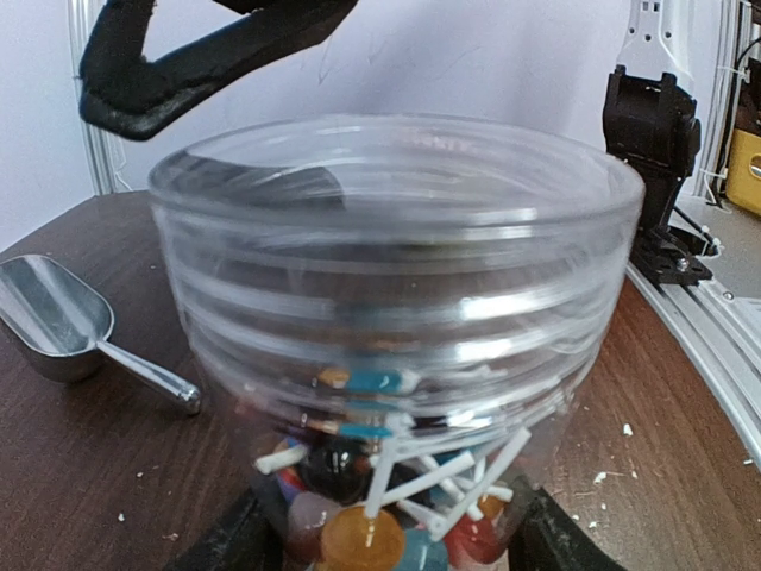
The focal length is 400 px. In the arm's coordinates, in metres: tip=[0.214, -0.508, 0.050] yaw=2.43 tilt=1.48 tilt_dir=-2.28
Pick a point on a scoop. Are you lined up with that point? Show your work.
Scoop: pixel (62, 320)
Going straight down, the gripper lands at: (397, 561)
Gap right in the image ≈ -0.194 m
Gap up in the image ≈ 0.093 m
Image right, in the arm's axes = (cos(yaw), sin(yaw)) = (cos(2.43), sin(2.43)) = (-0.757, 0.653)
Image up, in the arm's axes = (-sin(yaw), cos(yaw)) = (-0.653, -0.757)
Move = gap right × image right + gap up × image up = -0.194 × (-0.757, 0.653) + 0.093 × (-0.653, -0.757) = (0.086, -0.197) m
Target = tip + move = (0.214, -0.508) + (0.086, -0.197) = (0.300, -0.705) m
Length of the move = √(0.086² + (-0.197)²) = 0.215 m
Lined up (within 0.02 m)? 0.215 ≥ 0.02, so no
